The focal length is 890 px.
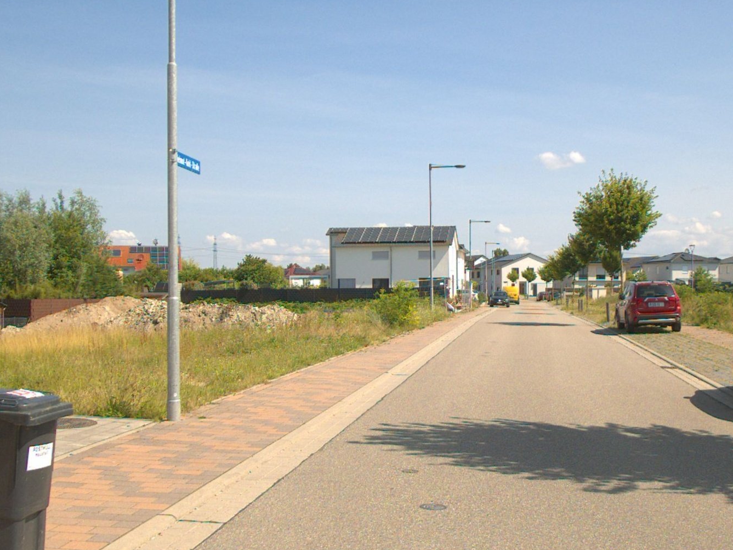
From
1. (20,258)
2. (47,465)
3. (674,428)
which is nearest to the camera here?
(47,465)

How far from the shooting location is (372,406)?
11.7 meters

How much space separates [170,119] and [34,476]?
20.4 ft

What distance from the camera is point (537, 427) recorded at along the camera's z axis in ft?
32.9

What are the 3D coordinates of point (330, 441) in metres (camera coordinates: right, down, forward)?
(-0.36, 1.63, 9.05)

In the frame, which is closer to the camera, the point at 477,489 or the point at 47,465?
the point at 47,465

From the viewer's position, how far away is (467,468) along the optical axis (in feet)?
25.2

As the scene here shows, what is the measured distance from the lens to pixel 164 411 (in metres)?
10.2

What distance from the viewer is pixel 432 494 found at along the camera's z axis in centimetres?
666

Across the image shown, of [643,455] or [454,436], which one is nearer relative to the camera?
[643,455]

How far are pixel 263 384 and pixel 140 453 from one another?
5.81 m

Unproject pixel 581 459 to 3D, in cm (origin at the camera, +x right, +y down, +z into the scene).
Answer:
(202, 165, 820)

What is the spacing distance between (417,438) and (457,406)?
262 centimetres

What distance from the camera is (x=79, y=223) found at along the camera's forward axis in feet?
242

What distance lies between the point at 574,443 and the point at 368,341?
14.6 metres

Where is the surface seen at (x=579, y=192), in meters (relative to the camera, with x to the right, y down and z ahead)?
(8.76, -3.24, 36.23)

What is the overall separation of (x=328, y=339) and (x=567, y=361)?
7490 mm

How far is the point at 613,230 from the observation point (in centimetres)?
3533

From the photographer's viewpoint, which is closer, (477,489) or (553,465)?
(477,489)

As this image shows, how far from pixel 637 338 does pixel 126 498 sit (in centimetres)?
2257

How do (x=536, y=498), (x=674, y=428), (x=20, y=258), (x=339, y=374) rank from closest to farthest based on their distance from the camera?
(x=536, y=498) → (x=674, y=428) → (x=339, y=374) → (x=20, y=258)

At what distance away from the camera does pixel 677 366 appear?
18.0m

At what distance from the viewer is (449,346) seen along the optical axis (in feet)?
76.4
